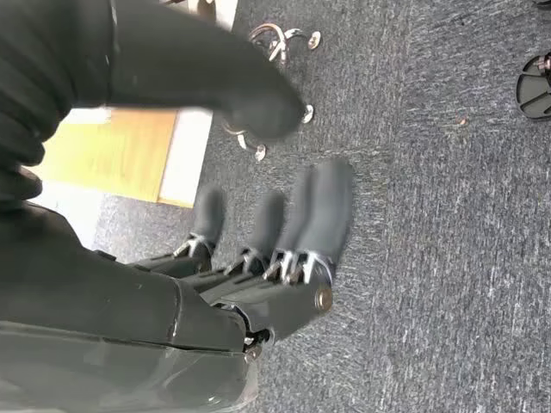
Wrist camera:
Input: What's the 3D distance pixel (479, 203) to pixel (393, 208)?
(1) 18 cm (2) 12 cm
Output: 1
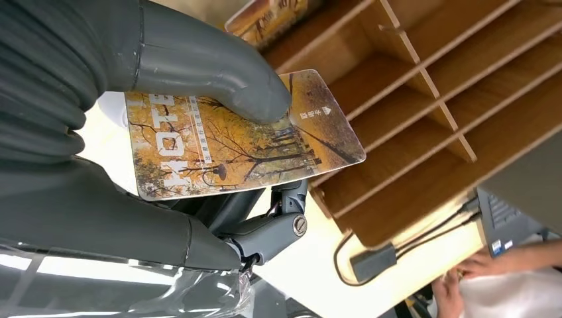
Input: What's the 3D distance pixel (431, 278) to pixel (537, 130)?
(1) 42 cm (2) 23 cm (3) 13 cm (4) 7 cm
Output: 1
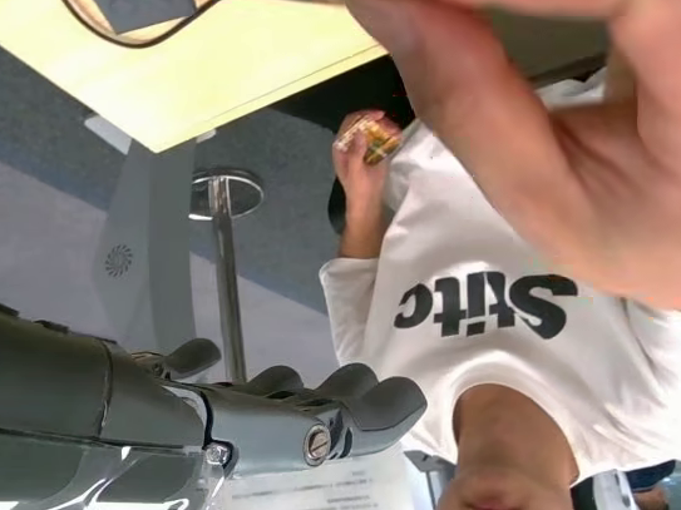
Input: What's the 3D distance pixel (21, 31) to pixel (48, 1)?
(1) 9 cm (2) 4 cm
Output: 2
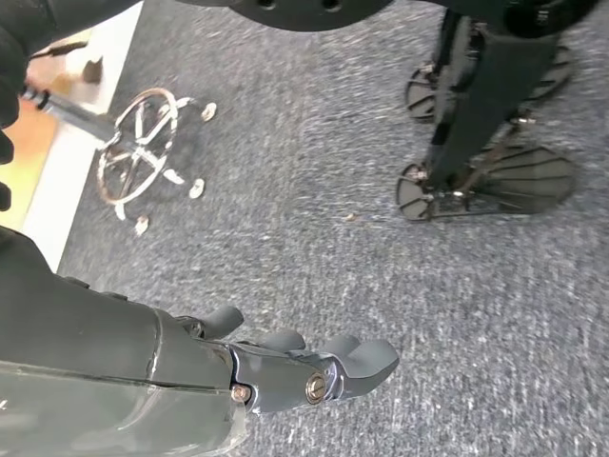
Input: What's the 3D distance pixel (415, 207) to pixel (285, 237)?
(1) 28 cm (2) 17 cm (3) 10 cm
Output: 1
